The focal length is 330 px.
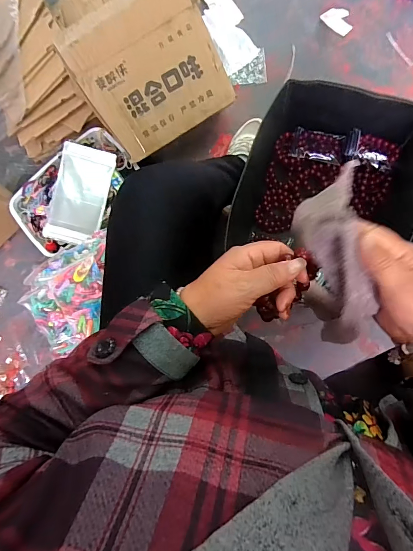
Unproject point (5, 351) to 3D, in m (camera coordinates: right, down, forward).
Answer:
(-0.513, 0.194, 0.848)

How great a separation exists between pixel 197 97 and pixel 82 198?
33.2 centimetres

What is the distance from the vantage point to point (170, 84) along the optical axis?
69.4 centimetres

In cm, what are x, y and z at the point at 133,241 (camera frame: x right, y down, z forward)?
(-9.4, -4.5, 42.9)

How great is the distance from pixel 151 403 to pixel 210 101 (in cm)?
66.6

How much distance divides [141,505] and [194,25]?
794mm

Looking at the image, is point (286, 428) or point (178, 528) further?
point (286, 428)

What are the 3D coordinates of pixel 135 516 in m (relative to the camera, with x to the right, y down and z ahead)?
(-0.037, 0.125, 0.172)

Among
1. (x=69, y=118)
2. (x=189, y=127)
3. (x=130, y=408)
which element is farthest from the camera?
(x=69, y=118)

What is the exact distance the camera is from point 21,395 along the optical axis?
285mm

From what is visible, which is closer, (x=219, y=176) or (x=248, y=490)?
(x=248, y=490)

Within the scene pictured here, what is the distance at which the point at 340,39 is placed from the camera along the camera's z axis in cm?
86.5

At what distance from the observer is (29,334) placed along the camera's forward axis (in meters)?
0.84

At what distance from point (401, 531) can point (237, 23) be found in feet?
3.53

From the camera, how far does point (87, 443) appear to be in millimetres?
215

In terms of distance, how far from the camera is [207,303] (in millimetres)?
282

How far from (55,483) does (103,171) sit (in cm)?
64.9

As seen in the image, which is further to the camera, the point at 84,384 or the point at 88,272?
the point at 88,272

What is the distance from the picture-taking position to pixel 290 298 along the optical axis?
30.6 cm

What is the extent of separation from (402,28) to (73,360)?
1104mm

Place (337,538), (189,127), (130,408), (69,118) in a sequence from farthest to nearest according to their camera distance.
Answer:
1. (69,118)
2. (189,127)
3. (130,408)
4. (337,538)

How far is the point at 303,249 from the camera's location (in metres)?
0.30

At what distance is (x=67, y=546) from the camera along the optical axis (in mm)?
155
